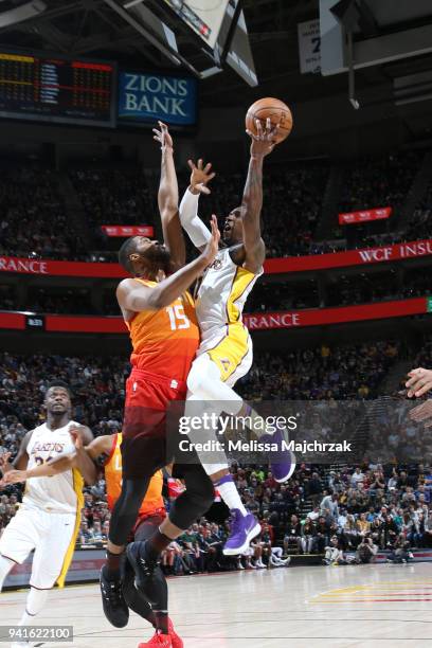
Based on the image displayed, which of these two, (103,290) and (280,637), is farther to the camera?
(103,290)

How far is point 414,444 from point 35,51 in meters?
15.4

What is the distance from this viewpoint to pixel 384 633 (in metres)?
6.77

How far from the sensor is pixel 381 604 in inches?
369

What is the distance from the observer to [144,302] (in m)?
4.75

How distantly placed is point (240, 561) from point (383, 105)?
1808 cm

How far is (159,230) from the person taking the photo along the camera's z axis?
101 ft

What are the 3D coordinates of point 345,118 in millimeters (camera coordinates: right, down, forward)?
(4780, -7589, 30953)

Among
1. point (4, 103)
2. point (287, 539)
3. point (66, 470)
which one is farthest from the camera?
point (4, 103)

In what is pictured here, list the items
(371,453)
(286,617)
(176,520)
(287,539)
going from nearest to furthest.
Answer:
1. (176,520)
2. (286,617)
3. (371,453)
4. (287,539)

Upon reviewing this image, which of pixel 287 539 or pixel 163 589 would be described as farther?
pixel 287 539

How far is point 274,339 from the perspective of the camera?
3095 centimetres

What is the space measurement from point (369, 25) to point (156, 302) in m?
14.5

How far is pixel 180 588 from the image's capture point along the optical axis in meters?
13.9

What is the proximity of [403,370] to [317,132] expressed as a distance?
9687mm

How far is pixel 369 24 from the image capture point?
17328 mm

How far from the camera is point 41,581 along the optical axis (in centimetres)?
662

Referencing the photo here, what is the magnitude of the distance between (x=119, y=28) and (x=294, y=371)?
12788 millimetres

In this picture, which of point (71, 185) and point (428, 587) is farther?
point (71, 185)

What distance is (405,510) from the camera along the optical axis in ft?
60.6

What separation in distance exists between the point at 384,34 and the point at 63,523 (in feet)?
46.9

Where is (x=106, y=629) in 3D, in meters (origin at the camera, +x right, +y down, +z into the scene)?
(-1.06, 2.96, 8.14)

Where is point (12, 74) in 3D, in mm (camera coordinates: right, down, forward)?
(-5839, -7144, 24062)
